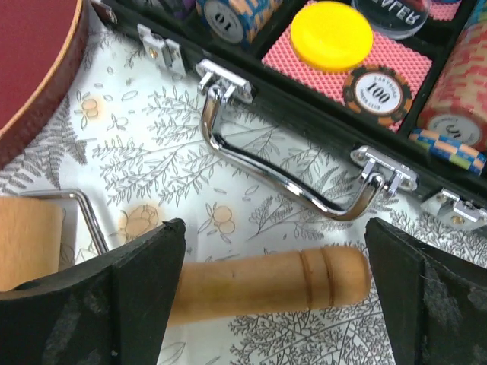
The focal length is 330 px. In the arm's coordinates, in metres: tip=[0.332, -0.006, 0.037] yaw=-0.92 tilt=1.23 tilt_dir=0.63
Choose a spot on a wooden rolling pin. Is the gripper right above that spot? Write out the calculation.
Wooden rolling pin: at (5, 235)
Where the gripper would land: (272, 241)
Offset right in the picture: about -0.115 m
Offset up in the picture: about -0.006 m
Picture right, in the arm's axes = (cos(yaw), sin(yaw)) = (cos(-0.92), sin(-0.92)) = (0.606, -0.796)
Picture up, in the arm's axes = (-sin(yaw), cos(yaw)) = (0.796, 0.606)
Move = offset right * picture right + offset up * picture up = -0.115 * (0.606, -0.796) + (-0.006) * (0.796, 0.606) = (-0.074, 0.088) m
Target = tip + move = (0.332, -0.006) + (-0.074, 0.088) = (0.258, 0.082) m
Distance to move = sqrt((-0.074)^2 + 0.088^2) = 0.115 m
Lined up (within 0.02 m)? 0.115 >= 0.02, so no
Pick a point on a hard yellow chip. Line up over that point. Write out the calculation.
Hard yellow chip: at (332, 37)
Where the gripper would land: (272, 241)
Offset right in the picture: about 0.035 m
Offset up in the picture: about 0.114 m
Picture right, in the arm's axes = (cos(yaw), sin(yaw)) = (cos(-0.92), sin(-0.92)) = (0.606, -0.796)
Picture up, in the arm's axes = (-sin(yaw), cos(yaw)) = (0.796, 0.606)
Move = offset right * picture right + offset up * picture up = 0.035 * (0.606, -0.796) + 0.114 * (0.796, 0.606) = (0.112, 0.041) m
Target = tip + move = (0.332, -0.006) + (0.112, 0.041) = (0.444, 0.035) m
Distance to move = sqrt(0.112^2 + 0.041^2) = 0.119 m
Lined up to begin with (within 0.02 m)? 0.119 >= 0.02, so no
